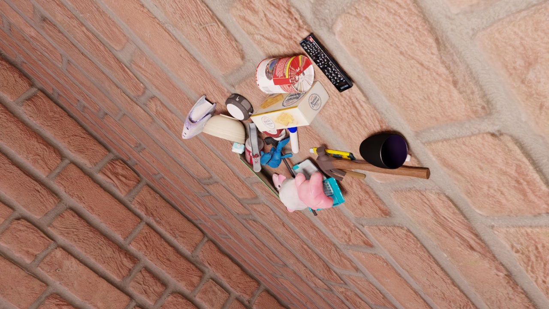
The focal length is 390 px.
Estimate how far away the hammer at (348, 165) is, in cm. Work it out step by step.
Edges: (313, 151), (430, 175)
Actual size across the line of sight ~ 32.6 cm
Size in the image = sqrt((430 - 313)**2 + (175 - 151)**2) = 119 px
Depth = focal length * actual size / size in the image = 390 * 32.6 / 119 = 106.8 cm
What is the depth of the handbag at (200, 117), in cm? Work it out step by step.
Edges: (208, 101), (183, 139)
Actual size across the line of sight ~ 16.2 cm
Size in the image = sqrt((208 - 183)**2 + (139 - 101)**2) = 45 px
Depth = focal length * actual size / size in the image = 390 * 16.2 / 45 = 140.4 cm
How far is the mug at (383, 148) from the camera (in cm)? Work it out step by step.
Edges: (359, 150), (407, 150)
Actual size across the line of sight ~ 11.9 cm
Size in the image = 407 - 359 = 48 px
Depth = focal length * actual size / size in the image = 390 * 11.9 / 48 = 96.7 cm
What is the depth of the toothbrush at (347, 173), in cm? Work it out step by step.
Edges: (326, 170), (365, 178)
Actual size across the line of sight ~ 12.0 cm
Size in the image = sqrt((365 - 326)**2 + (178 - 170)**2) = 40 px
Depth = focal length * actual size / size in the image = 390 * 12.0 / 40 = 117.0 cm
